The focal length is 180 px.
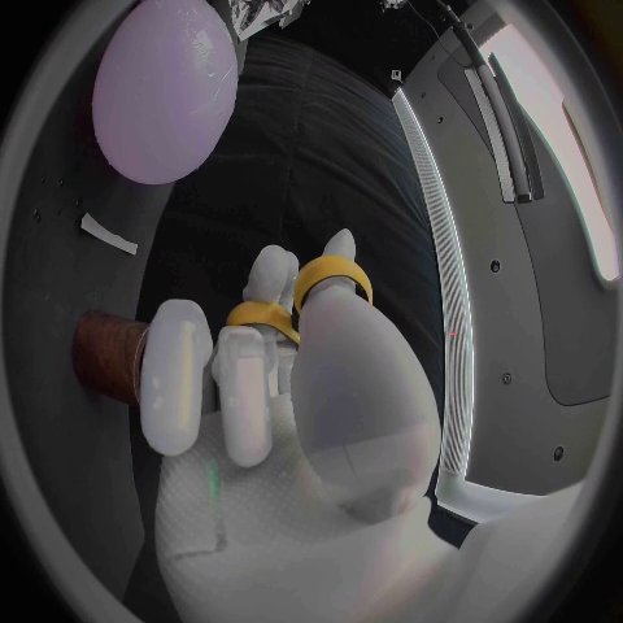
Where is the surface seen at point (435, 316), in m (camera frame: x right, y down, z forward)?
(0.981, 0.032, 1.118)

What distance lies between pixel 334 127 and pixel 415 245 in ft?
2.929

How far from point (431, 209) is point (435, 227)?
6.07 inches

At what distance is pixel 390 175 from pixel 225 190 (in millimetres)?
1181

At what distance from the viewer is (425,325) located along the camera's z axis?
1052 mm

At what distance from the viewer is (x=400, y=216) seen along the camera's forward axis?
3.541 feet

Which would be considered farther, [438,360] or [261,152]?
[438,360]

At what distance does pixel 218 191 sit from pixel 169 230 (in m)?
0.238

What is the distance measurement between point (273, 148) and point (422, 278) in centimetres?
117.3

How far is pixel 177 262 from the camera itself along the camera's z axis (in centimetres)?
53.3

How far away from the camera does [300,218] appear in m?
0.750

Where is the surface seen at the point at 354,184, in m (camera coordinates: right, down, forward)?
(0.293, -0.605, 0.925)

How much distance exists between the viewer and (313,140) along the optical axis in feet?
2.763

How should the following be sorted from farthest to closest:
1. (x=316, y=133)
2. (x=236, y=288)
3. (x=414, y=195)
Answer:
(x=414, y=195), (x=316, y=133), (x=236, y=288)

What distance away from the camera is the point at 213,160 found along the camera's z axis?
0.612 m

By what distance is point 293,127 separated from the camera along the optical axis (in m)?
0.802

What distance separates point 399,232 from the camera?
3.425 feet

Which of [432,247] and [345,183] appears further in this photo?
[432,247]

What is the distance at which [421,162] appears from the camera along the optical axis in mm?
1312

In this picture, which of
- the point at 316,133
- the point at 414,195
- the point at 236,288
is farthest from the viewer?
the point at 414,195

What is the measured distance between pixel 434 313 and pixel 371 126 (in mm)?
1371

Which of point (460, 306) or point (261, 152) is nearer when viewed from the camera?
point (261, 152)

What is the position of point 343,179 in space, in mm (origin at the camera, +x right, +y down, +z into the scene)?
(214, -605, 891)
